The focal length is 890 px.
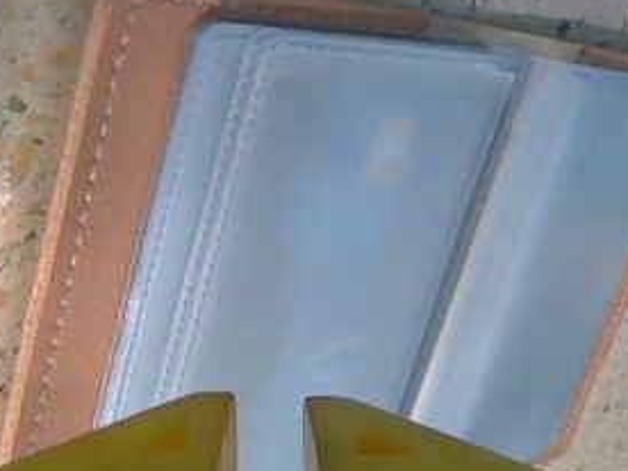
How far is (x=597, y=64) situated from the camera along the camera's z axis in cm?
16.5

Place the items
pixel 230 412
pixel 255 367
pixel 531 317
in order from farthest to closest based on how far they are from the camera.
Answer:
pixel 531 317 > pixel 255 367 > pixel 230 412

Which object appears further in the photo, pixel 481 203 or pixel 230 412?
pixel 481 203

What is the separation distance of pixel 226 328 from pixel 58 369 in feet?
0.083

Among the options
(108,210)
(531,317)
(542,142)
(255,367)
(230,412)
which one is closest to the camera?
(230,412)

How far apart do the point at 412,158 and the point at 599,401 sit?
149 millimetres

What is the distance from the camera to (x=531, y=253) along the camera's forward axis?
178 millimetres

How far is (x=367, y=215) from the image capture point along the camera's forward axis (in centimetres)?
14.0

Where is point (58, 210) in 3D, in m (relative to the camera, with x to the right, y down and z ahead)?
(-0.032, -0.003, 0.109)

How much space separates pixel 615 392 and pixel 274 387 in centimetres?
15.3

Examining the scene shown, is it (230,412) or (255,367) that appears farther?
(255,367)

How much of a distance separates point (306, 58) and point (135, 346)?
46mm

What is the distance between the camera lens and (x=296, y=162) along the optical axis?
125 mm

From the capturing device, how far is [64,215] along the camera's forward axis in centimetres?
10.9

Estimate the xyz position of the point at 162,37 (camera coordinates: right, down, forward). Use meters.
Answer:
(-0.018, -0.024, 0.103)

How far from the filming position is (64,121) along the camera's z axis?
4.30 inches

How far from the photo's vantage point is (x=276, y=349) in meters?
0.141

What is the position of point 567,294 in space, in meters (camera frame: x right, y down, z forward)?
(0.054, 0.012, 0.197)

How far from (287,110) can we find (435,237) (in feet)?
0.155

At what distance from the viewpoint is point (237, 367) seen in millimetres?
137

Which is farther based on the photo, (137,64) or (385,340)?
(385,340)

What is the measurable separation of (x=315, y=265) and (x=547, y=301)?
7.3 cm

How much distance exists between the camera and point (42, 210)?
0.373 feet
